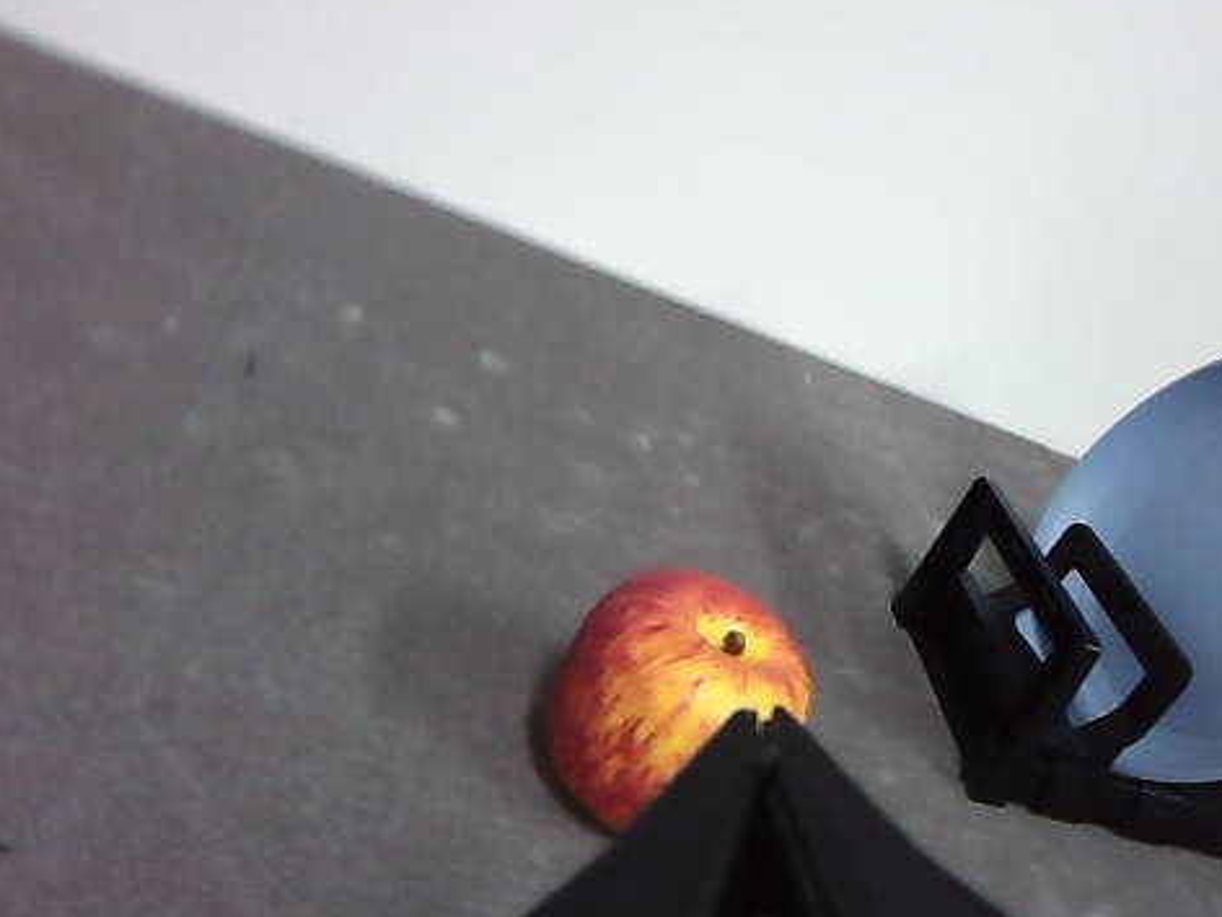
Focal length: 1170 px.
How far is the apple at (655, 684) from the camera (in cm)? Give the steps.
Actual span ~ 7.9 cm
Opposite edges: (543, 752), (774, 614)
Span in pixels = sqrt((774 - 543)**2 + (752 - 614)**2) = 269 px
Distance = focal length * actual span / span in pixels = 1170 * 7.9 / 269 = 34.4 cm
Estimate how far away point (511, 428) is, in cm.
52.1
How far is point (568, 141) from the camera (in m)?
0.713
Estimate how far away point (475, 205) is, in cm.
72.6
